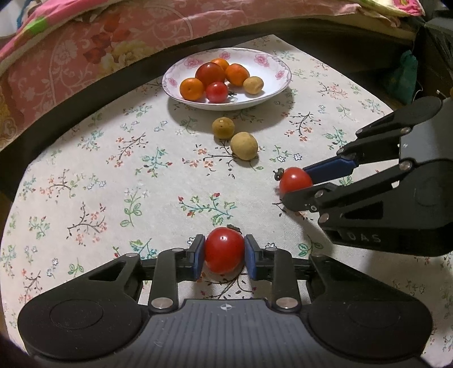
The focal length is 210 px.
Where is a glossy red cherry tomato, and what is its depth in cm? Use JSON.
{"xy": [224, 250], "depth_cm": 13.5}
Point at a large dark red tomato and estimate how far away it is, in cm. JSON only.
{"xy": [209, 74], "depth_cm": 25.2}
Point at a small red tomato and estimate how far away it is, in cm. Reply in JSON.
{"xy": [217, 92], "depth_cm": 24.7}
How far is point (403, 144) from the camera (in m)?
0.09
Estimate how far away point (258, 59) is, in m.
0.30
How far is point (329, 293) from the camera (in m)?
0.06
